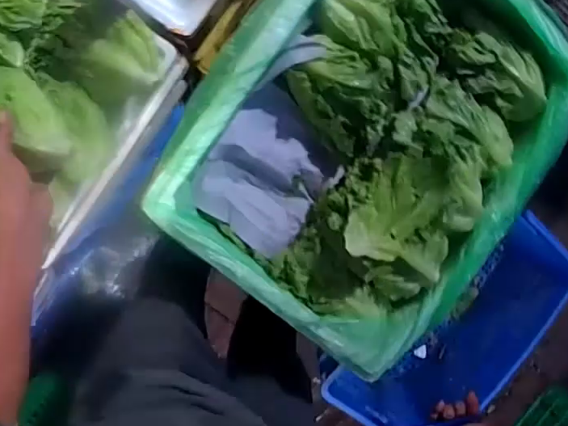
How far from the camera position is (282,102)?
70.7cm

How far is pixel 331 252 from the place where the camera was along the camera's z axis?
0.707 m

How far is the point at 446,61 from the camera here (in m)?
0.725

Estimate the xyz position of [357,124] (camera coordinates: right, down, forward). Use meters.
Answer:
(0.104, -0.117, 0.674)

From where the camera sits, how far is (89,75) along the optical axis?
65.7 centimetres

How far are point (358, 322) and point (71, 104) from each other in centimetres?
51.8

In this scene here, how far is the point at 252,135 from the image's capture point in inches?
27.77

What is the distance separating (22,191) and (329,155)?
0.419 meters

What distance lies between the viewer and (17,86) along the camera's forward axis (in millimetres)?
476

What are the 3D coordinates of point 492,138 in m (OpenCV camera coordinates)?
(0.319, -0.100, 0.688)

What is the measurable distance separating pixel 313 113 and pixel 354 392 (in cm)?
77.6

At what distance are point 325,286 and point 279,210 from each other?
0.134m

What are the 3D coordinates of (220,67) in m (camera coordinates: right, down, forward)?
(-0.082, -0.199, 0.662)

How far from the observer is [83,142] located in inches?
26.09

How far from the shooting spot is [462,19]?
0.701 m

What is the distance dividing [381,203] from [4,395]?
1.685ft

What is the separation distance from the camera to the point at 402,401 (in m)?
1.354
